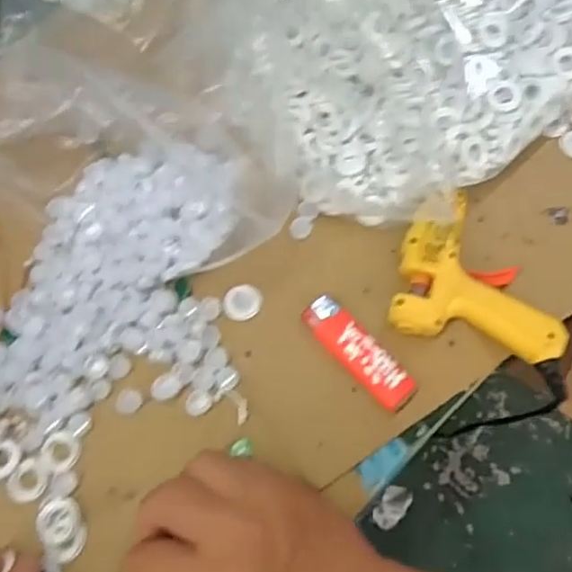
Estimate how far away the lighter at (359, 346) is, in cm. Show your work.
Endpoints: (310, 304), (406, 403)
Real size ~ 8.8 cm
Apparent size = sqrt((406 - 310)**2 + (403 - 304)**2) = 138 px
Focal length ~ 620 px
Distance = focal length * real size / apparent size = 620 * 8.8 / 138 = 39.5 cm
